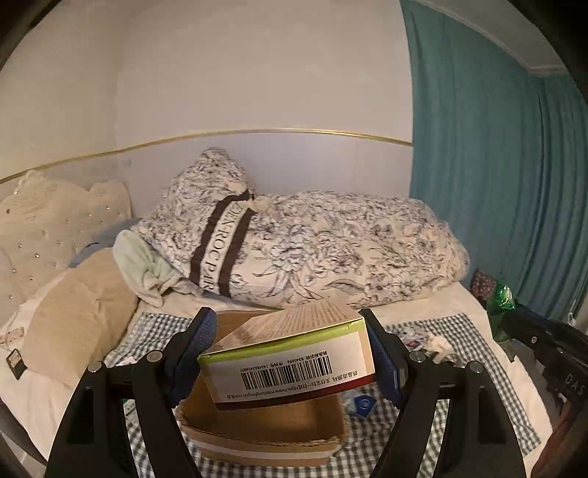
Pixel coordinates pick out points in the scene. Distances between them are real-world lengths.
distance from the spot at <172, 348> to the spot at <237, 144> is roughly 134.9 cm
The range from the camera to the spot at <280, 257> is 65.2 cm.
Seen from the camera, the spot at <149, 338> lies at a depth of 53.1 cm.
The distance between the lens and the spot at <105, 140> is 112.0 cm.
